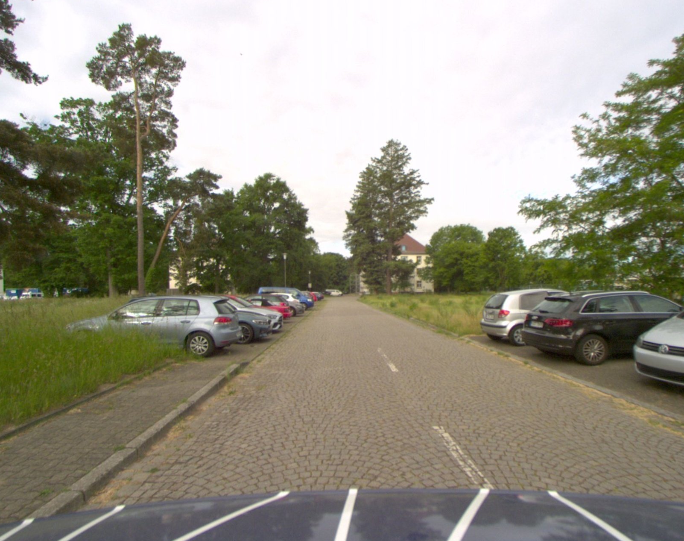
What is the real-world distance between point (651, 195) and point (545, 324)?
525 cm

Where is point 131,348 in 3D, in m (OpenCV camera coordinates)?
(-3.72, 1.39, 6.94)

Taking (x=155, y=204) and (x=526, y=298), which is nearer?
(x=526, y=298)

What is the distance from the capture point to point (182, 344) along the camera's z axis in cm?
893

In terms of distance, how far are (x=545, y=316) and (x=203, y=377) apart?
22.7ft

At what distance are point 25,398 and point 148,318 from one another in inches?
160

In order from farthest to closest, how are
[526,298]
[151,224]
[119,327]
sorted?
1. [151,224]
2. [526,298]
3. [119,327]

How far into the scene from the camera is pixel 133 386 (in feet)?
21.0

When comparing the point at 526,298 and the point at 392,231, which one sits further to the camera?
the point at 392,231

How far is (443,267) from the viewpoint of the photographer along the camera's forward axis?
77.5 m

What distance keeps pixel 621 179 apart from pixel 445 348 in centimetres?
819

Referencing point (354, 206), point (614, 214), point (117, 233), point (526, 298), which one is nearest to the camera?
point (526, 298)

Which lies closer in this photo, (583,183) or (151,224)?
(583,183)

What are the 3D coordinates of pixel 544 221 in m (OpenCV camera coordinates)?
(7.57, -1.81, 14.39)

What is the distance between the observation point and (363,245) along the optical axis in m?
72.8

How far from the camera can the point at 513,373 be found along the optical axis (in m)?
7.53

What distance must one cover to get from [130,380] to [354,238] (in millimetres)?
67878

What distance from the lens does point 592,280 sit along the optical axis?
1216cm

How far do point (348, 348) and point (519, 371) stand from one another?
183 inches

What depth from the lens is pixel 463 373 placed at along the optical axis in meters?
7.30

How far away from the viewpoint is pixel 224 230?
7032 centimetres

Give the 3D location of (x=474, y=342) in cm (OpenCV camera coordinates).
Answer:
(410, 223, 1170)

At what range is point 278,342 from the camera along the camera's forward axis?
12657 millimetres
